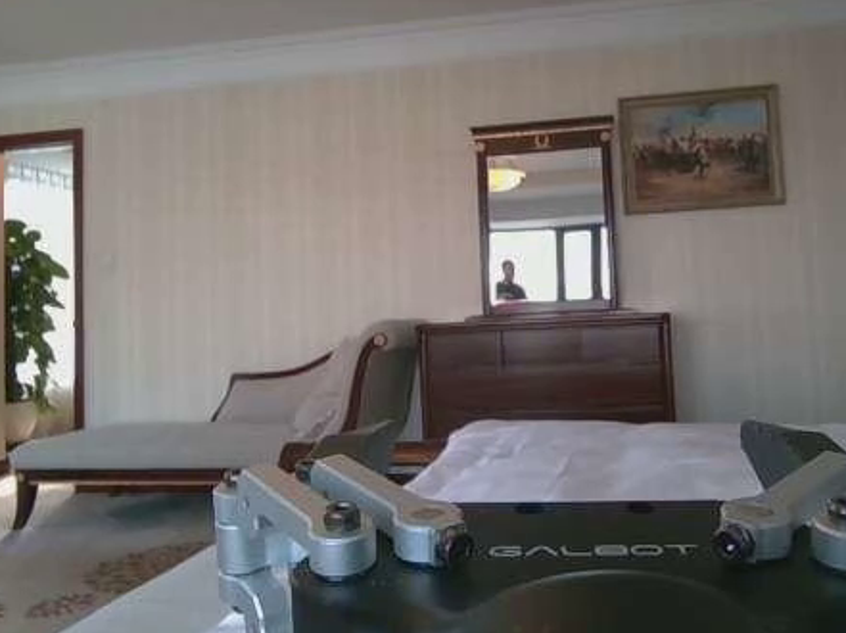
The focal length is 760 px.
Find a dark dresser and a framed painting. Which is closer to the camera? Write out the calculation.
Dark dresser: pixel (595, 363), depth ≈ 331.9 cm
Framed painting: pixel (703, 148), depth ≈ 375.0 cm
Depths: 331.9 < 375.0
Closer: dark dresser
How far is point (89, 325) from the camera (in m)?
4.172
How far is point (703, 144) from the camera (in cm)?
375.1
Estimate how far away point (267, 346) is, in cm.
402.6
